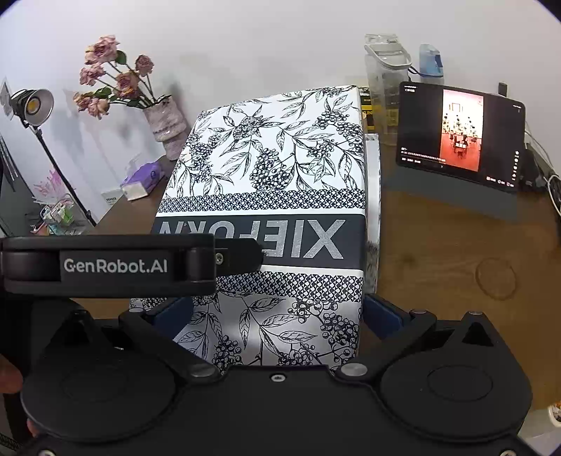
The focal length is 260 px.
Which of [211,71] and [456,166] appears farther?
[211,71]

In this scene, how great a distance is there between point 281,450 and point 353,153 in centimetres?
14.7

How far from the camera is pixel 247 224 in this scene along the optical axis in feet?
0.489

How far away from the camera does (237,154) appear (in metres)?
0.177

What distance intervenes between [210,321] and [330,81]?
744 mm

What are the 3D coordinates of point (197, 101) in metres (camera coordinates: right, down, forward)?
(-0.282, -0.453, 0.822)

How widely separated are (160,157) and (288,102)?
0.978 m

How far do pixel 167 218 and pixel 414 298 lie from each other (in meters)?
0.297

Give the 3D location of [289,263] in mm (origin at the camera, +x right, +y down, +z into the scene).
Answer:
(6, 17, 131)

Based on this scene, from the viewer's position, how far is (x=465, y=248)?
0.319 m

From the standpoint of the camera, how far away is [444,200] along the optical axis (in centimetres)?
39.9

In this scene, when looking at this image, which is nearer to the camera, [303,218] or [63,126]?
[303,218]

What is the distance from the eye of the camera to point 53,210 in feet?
4.512

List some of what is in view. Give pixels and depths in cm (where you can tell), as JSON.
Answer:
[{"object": "matching patterned box", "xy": [373, 196]}, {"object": "tablet", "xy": [459, 137], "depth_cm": 39.9}]

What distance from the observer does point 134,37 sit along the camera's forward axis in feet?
2.160

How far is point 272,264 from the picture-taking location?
134 millimetres

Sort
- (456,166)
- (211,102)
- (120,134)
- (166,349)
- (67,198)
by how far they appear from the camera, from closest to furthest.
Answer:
(166,349)
(456,166)
(211,102)
(120,134)
(67,198)

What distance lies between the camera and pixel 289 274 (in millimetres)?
129
